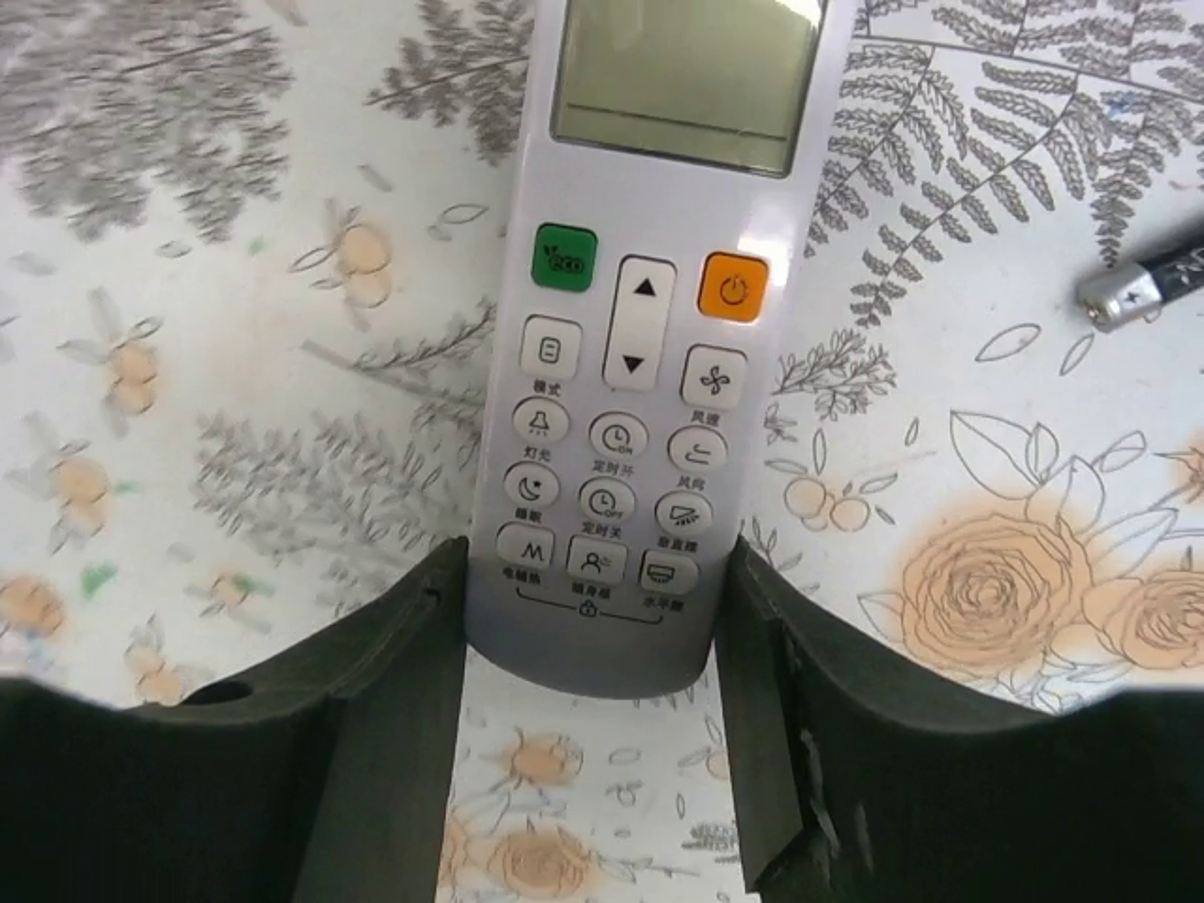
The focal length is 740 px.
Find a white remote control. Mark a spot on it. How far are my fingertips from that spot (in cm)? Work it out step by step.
Where the fingertips would meet: at (595, 555), depth ≈ 14.9 cm
White remote control: at (680, 113), depth ≈ 10.6 cm
Forward = object depth - fingertip depth = 10.6 - 14.9 = -4.3 cm
Right of the fingertips ≈ 1.3 cm
Down from the fingertips ≈ -6.9 cm
Distance = √(forward² + right² + down²) = √((-4.3)² + 1.3² + (-6.9)²) = 8.2 cm
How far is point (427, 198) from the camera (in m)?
0.143
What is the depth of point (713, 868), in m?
0.203
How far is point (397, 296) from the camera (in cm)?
15.1
